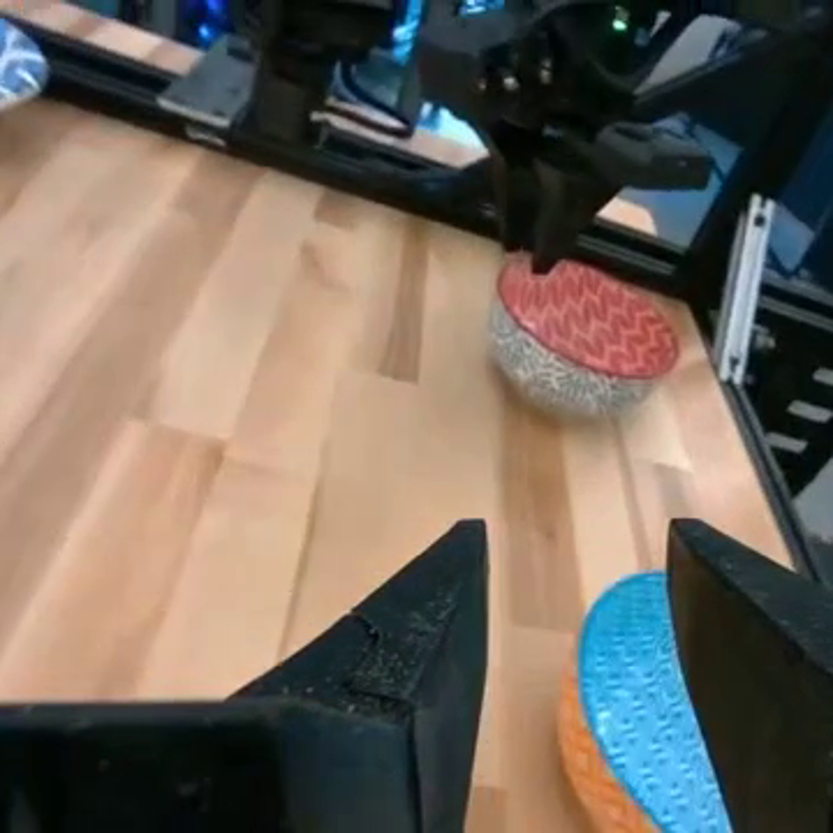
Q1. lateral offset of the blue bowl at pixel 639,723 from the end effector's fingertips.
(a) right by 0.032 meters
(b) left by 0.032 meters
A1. a

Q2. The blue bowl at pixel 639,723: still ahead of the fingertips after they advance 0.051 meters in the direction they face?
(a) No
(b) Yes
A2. b

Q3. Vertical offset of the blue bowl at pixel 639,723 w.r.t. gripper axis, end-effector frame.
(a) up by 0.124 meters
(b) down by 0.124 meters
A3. b

